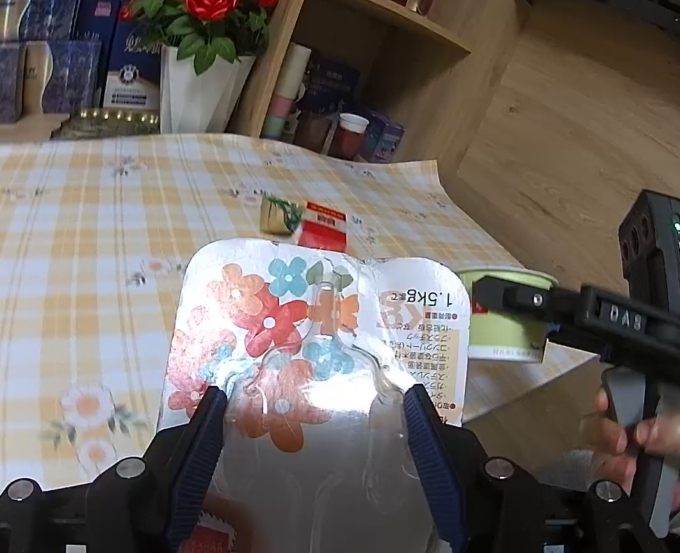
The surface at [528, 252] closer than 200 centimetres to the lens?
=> Yes
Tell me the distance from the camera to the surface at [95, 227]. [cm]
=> 36.2 centimetres
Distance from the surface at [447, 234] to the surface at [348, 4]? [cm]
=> 57.4 centimetres
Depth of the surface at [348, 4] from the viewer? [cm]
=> 74.8 centimetres
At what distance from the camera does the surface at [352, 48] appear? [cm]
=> 96.7 centimetres
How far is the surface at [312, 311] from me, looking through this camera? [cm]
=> 12.5 centimetres
